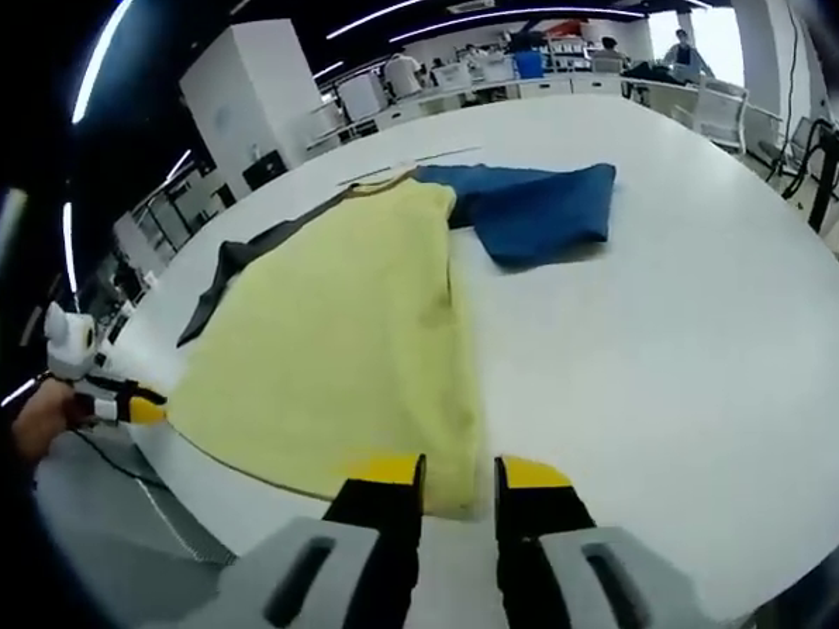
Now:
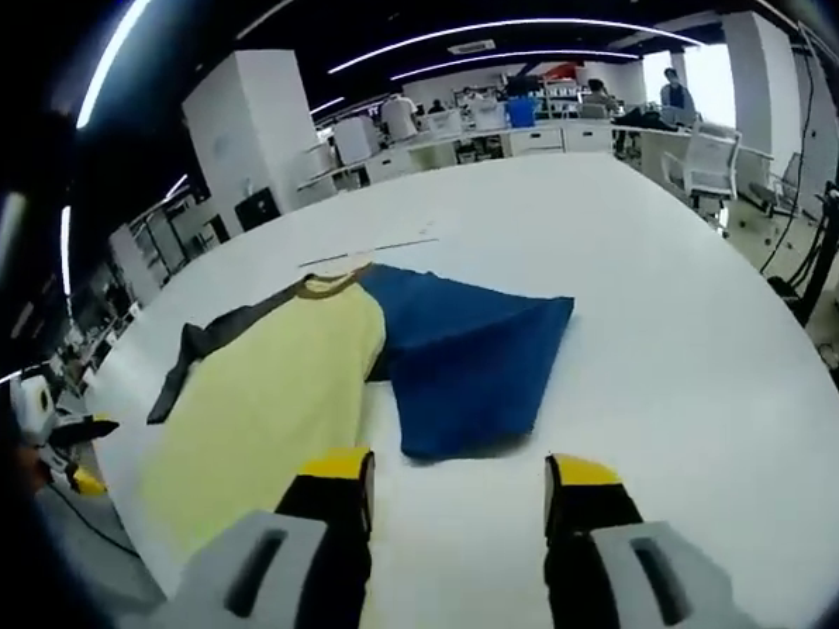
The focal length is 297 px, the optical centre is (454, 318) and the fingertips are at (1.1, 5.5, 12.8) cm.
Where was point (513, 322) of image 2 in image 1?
[571, 173]
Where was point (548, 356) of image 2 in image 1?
[606, 195]
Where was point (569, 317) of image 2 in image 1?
[614, 178]
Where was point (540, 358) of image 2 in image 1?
[600, 193]
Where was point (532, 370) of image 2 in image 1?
[596, 198]
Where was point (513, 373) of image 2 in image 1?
[581, 198]
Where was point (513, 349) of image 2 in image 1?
[577, 184]
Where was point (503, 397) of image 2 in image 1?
[577, 212]
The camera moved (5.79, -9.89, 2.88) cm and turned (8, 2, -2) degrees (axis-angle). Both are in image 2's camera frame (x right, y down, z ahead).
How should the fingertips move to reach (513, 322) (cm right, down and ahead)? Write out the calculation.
In image 1: (571, 173)
Lens distortion: too large to triangulate
Estimated depth ~ 22.2 cm
Right of the camera = (x - centre x) * depth / focal length = (513 - 454) * 22.2 / 297 = 4.4 cm
Down from the camera = (y - centre y) * depth / focal length = (322 - 318) * 22.2 / 297 = 0.3 cm
From the fingertips = (right, down, depth) - fingertips = (4.4, 0.3, 22.2) - (1.1, 5.5, 12.8) = (3.3, -5.2, 9.4) cm
Would closing now pinch that exact spot? no
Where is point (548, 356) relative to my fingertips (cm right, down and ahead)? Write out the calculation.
In image 1: (606, 195)
Lens distortion: too large to triangulate
Estimated depth ~ 20.4 cm
Right of the camera ~ 6.7 cm
Down from the camera ~ 2.7 cm
From the fingertips = (right, down, depth) - fingertips = (6.7, 2.7, 20.4) - (1.1, 5.5, 12.8) = (5.6, -2.8, 7.6) cm
Would closing now pinch that exact spot? no
